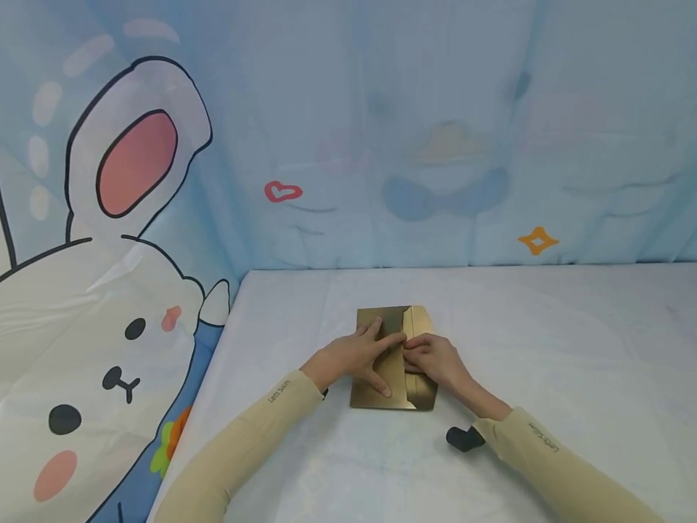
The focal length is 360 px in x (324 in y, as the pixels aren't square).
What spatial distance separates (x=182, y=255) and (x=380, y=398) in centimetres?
44.1

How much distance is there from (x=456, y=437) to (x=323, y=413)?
0.712 feet

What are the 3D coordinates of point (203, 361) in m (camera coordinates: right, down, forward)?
(-0.291, 0.222, 0.692)

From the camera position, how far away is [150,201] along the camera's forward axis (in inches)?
20.66

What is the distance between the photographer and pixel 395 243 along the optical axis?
0.76 metres

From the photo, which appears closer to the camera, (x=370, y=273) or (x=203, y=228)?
(x=203, y=228)

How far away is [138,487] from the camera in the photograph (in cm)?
51.4

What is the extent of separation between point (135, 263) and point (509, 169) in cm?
59.6

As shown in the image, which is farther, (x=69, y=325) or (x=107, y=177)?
(x=107, y=177)

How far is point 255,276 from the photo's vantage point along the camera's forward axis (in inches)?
34.42

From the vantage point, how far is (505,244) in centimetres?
74.7

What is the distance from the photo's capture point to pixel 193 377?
659mm

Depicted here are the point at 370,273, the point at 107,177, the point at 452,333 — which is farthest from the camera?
the point at 370,273

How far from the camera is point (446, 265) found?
2.674 ft

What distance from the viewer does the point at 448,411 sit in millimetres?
596

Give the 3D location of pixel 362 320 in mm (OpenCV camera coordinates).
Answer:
(27, 135, 741)

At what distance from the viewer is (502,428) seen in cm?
46.9

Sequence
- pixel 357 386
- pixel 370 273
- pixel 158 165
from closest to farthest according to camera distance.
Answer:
pixel 158 165
pixel 357 386
pixel 370 273

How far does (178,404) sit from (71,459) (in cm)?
20.9

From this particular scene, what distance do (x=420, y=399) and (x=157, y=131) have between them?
2.070 feet

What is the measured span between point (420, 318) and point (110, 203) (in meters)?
0.56

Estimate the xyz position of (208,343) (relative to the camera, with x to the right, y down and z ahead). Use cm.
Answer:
(-29.2, 19.0, 72.4)

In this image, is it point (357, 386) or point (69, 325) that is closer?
point (69, 325)
